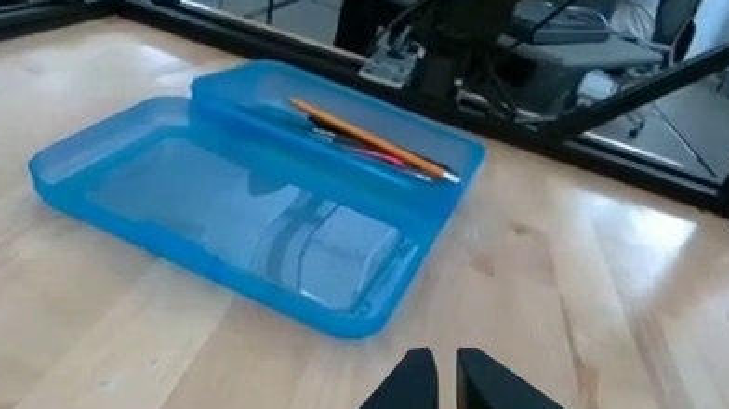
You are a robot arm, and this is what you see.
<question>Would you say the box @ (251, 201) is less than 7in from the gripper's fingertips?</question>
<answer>no</answer>
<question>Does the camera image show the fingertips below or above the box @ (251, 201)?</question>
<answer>below</answer>
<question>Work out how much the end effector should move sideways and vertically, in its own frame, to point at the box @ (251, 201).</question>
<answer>3.8in to the left, 1.6in down</answer>
